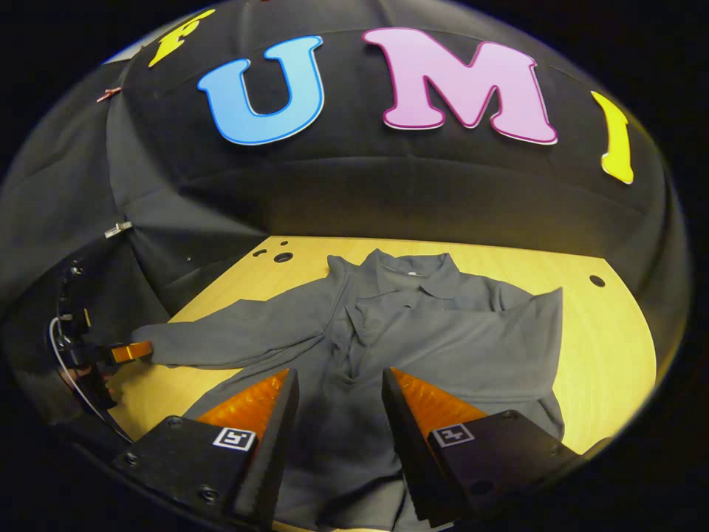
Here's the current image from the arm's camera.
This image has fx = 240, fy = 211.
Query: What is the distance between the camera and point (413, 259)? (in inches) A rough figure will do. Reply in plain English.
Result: Seen from the camera, point (413, 259) lies at a depth of 21 in.
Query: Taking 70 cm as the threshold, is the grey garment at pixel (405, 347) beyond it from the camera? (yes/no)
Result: No.
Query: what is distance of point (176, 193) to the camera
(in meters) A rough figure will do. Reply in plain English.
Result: In camera coordinates, point (176, 193) has a depth of 0.58 m.
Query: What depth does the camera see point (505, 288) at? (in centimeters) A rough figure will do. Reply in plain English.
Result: Point (505, 288) is at a depth of 38 cm.
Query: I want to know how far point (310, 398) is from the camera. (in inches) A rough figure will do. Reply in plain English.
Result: Along the camera's viewing axis, point (310, 398) is 10 in out.
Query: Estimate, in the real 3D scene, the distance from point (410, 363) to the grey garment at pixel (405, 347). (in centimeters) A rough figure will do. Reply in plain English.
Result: The straight-line distance between point (410, 363) and the grey garment at pixel (405, 347) is 3 cm.
